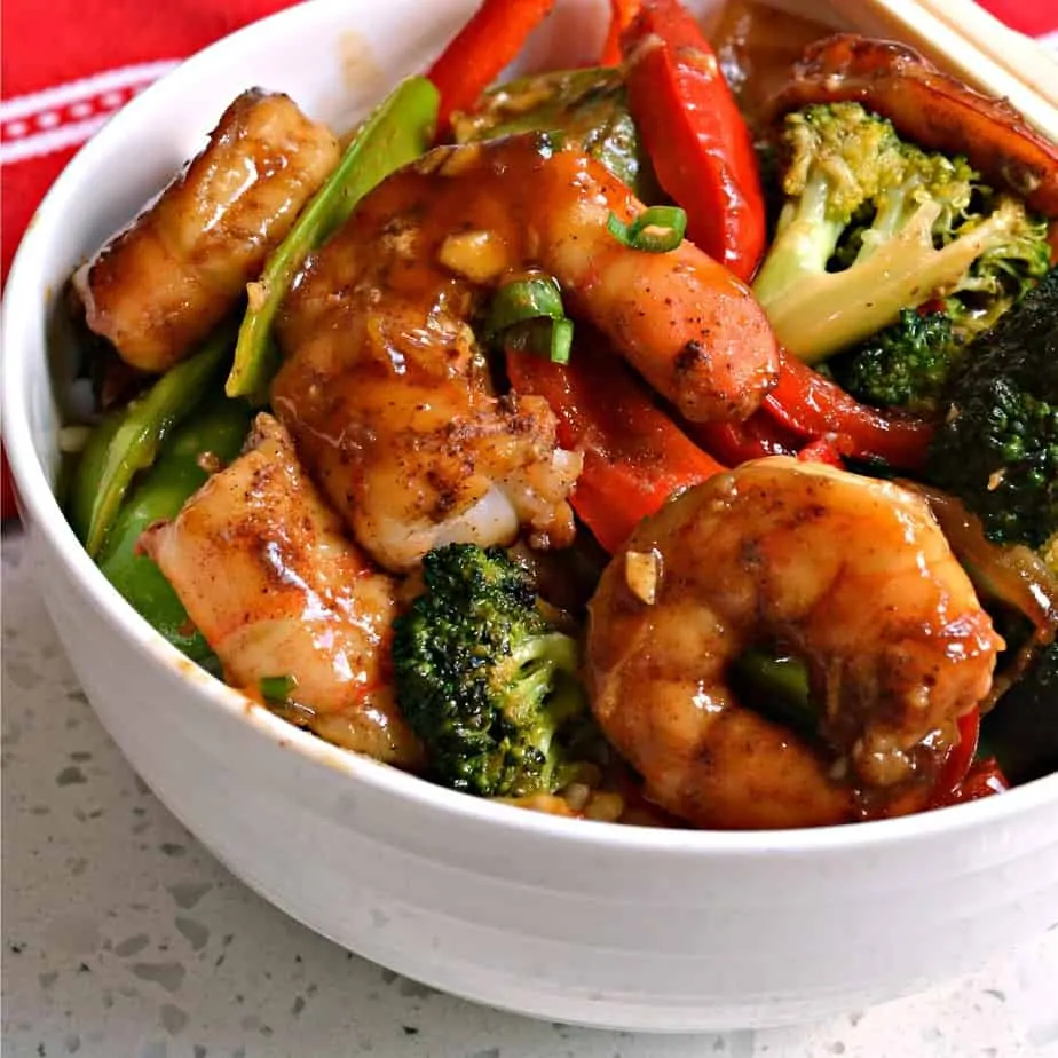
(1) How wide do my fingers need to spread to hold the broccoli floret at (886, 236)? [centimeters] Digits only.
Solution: 3.6
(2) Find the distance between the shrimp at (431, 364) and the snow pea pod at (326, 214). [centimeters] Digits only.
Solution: 4.1
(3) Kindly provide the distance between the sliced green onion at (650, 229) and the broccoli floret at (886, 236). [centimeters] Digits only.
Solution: 4.5
